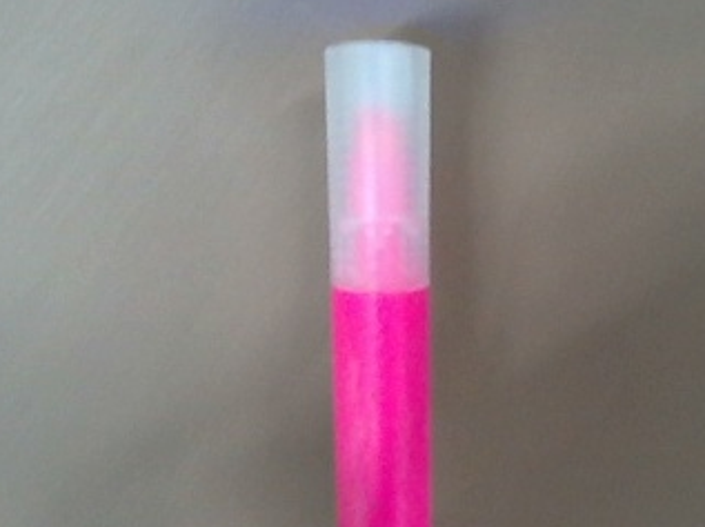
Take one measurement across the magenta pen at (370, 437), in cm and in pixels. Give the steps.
Actual size ≈ 1.5 cm
Edges: (335, 438), (432, 437)
Apparent size = √((432 - 335)² + (438 - 437)²) = 97 px
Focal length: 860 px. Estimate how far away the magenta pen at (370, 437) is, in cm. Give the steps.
Depth = focal length · actual size / apparent size = 860 · 1.5 / 97 = 13.3 cm
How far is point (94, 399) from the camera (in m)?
0.167
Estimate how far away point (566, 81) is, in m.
0.145
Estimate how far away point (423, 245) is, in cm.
12.8
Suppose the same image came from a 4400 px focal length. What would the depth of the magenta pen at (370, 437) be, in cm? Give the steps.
Depth = focal length · actual size / apparent size = 4400 · 1.5 / 97 = 68.0 cm
